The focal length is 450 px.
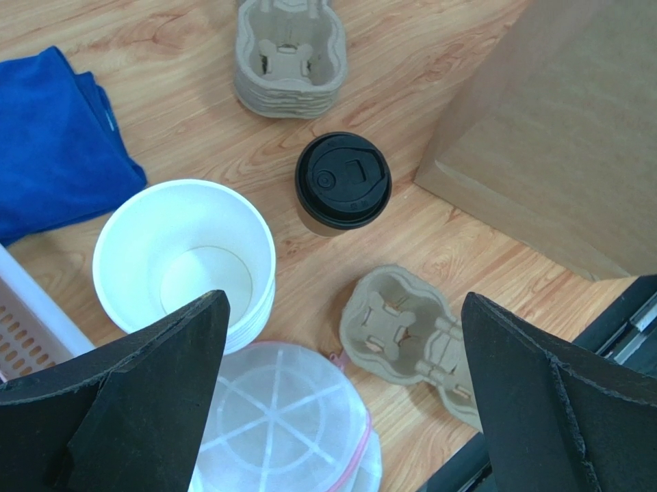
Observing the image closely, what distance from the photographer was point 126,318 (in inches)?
8.91

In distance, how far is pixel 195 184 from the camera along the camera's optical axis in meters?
0.24

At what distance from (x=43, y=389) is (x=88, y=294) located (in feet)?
1.30

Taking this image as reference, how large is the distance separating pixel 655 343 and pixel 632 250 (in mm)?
188

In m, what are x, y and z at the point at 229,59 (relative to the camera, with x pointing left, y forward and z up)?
(0.111, 0.508, 0.212)

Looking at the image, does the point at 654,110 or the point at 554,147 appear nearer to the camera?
the point at 654,110

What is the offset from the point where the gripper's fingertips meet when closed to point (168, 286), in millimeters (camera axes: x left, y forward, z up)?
(114, 157, -7)

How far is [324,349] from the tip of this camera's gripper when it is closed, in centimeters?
31.5

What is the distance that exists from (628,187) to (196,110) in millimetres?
418

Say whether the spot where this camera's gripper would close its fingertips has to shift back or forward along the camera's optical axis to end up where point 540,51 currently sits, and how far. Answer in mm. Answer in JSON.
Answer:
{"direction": "forward", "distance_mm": 136}

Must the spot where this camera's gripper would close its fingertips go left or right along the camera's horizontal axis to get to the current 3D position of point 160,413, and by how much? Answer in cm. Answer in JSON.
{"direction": "left", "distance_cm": 4.2}

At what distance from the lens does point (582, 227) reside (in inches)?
16.72

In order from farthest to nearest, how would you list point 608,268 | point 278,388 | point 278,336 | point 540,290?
point 540,290
point 608,268
point 278,336
point 278,388

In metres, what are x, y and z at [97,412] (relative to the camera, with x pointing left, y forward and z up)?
(0.038, 0.073, -0.027)

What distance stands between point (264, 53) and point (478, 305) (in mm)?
411

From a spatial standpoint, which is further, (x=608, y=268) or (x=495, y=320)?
(x=608, y=268)

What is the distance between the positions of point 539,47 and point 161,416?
0.31 metres

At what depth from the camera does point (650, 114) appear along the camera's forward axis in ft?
0.87

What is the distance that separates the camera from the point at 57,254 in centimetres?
42.7

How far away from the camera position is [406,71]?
1.807ft

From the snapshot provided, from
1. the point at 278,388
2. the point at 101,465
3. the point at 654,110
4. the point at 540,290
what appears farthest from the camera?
the point at 540,290

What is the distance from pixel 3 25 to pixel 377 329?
49.7 cm

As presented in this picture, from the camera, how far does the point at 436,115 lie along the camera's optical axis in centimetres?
54.4

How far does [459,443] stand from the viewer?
45.5cm

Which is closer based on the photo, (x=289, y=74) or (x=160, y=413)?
(x=160, y=413)

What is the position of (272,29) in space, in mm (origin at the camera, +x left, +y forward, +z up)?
(56, 453, 219)

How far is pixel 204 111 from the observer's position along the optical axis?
0.49 metres
